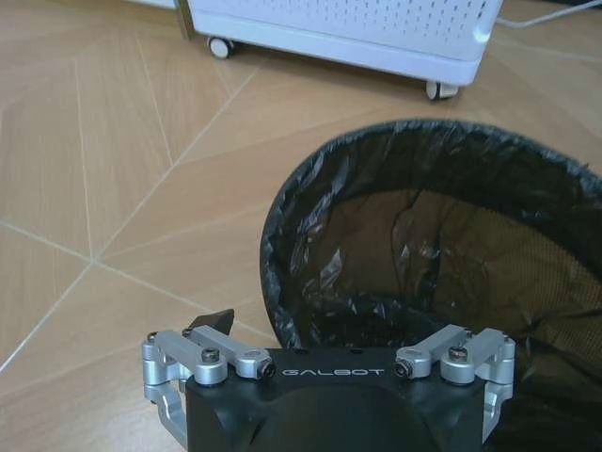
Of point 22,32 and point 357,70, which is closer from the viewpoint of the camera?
point 357,70

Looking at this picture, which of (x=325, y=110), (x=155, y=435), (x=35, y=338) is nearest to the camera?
(x=155, y=435)

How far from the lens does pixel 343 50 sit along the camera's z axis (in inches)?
26.03

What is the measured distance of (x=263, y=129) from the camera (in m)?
0.668

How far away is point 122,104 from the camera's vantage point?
720 millimetres

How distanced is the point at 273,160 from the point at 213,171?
9.9 cm

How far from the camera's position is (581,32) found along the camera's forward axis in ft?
2.698

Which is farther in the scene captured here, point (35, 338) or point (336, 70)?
point (336, 70)

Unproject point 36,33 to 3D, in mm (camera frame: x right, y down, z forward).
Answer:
(-643, -480, 888)

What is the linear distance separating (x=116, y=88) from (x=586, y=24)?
1.045m

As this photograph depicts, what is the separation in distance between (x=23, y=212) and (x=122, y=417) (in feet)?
1.224

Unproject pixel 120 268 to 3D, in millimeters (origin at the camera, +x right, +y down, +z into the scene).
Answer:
(-252, 50, 512)

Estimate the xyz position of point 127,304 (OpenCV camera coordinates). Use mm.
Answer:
(-228, 94, 482)

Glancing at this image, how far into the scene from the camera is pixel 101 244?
537mm

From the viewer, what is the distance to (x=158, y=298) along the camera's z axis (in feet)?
1.593

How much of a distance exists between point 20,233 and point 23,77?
0.439 m

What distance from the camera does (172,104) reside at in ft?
2.342

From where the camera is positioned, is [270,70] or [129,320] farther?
[270,70]

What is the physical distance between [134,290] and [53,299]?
0.354 ft

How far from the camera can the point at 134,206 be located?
573 millimetres

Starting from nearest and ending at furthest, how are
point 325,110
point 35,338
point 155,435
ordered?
point 155,435
point 35,338
point 325,110

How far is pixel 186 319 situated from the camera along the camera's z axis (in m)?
0.469
